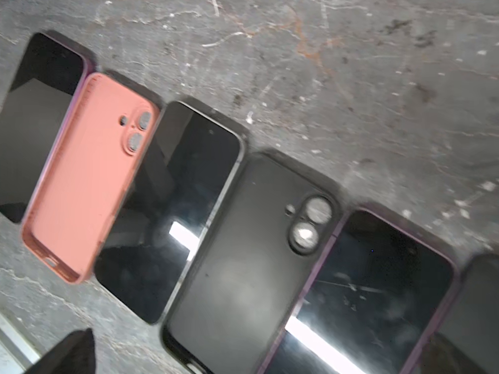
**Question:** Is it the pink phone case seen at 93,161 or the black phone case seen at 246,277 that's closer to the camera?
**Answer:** the black phone case

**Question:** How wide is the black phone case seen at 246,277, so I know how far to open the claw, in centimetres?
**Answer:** approximately 7.4 centimetres

